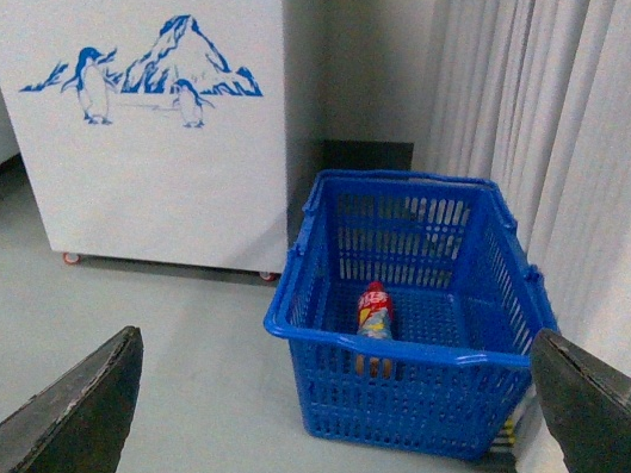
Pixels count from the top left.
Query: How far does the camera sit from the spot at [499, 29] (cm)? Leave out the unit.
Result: 79.3
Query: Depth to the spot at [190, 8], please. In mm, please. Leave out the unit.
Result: 681
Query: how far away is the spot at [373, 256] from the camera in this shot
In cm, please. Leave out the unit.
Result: 90.0
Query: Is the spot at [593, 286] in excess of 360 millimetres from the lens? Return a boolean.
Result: True
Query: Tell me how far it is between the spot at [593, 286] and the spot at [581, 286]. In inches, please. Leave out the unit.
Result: 1.0
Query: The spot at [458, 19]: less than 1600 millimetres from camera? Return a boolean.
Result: True
